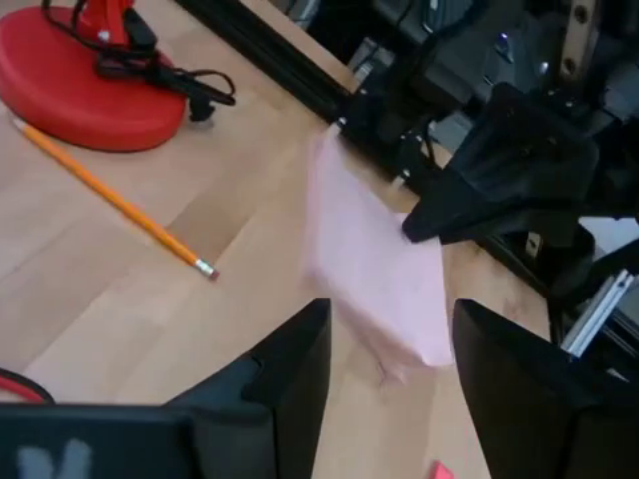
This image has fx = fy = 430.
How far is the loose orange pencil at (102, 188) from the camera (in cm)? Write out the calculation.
True size ≈ 18.9 cm
Edge pixels: (13, 119), (215, 277)
Size in pixels = sqrt((215 - 13)^2 + (277 - 119)^2) = 256 px
Distance = focal length * true size / size in pixels = 430 * 18.9 / 256 = 31.7 cm
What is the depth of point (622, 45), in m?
0.167
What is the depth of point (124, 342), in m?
0.278
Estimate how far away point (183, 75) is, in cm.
38.9
